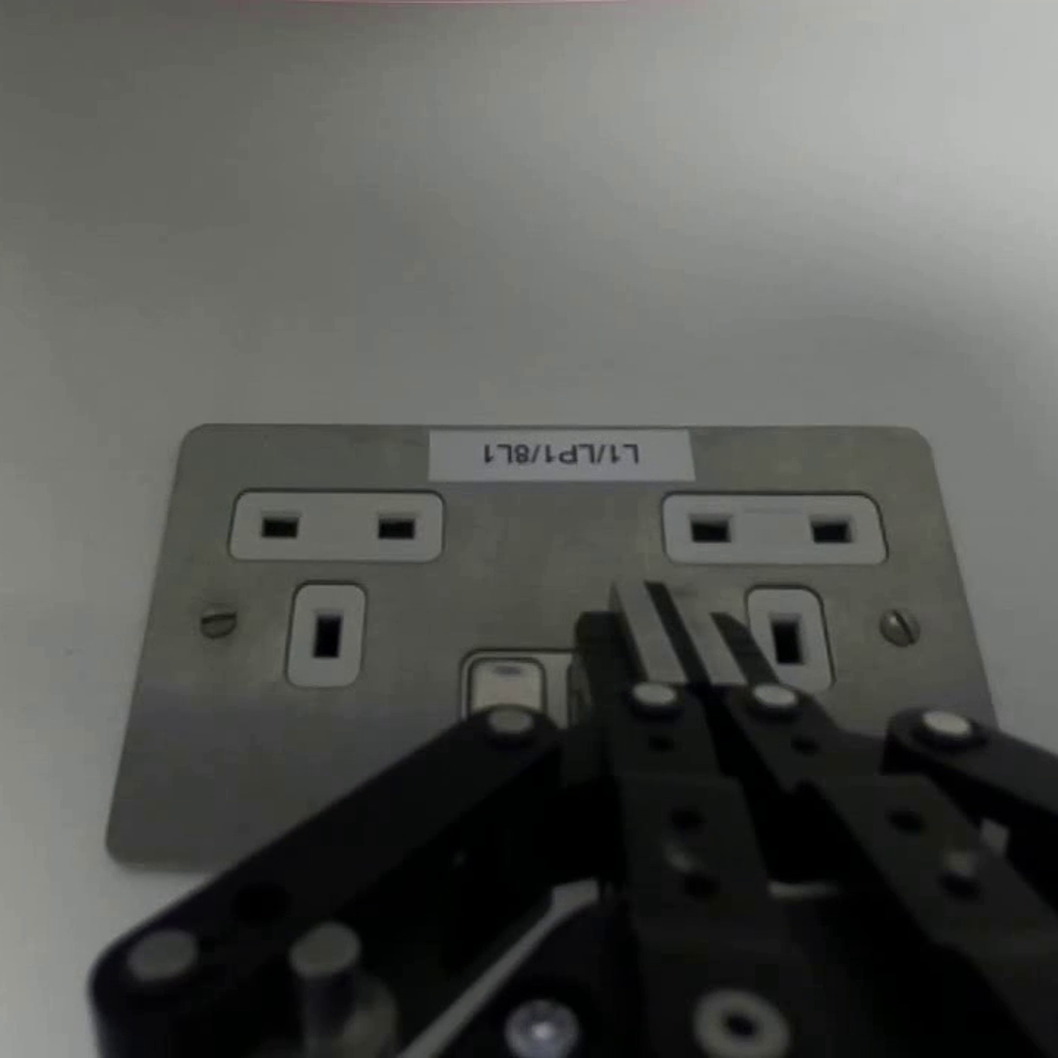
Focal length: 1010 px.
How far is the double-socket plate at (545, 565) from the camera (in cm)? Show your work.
Actual size ≈ 15.0 cm
Opposite edges: (139, 660), (946, 511)
Apparent size = √((946 − 139)² + (660 − 511)²) = 821 px
Depth = focal length × actual size ÷ apparent size = 1010 × 15.0 ÷ 821 = 18.5 cm
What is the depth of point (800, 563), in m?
0.184
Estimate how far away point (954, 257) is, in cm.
21.9
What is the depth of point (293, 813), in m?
0.165
